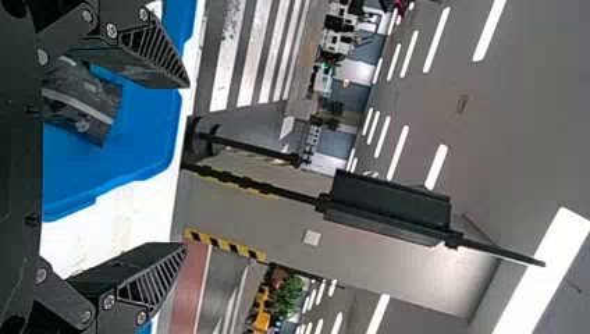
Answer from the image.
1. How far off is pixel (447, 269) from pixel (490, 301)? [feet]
Approximately 1.3 ft.
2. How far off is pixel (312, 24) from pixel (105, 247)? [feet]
Approximately 23.9 ft.
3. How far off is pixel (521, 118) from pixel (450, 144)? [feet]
Approximately 4.5 ft.
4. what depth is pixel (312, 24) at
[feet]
It's about 22.6 ft away.
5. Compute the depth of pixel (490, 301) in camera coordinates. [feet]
It's 8.0 ft away.
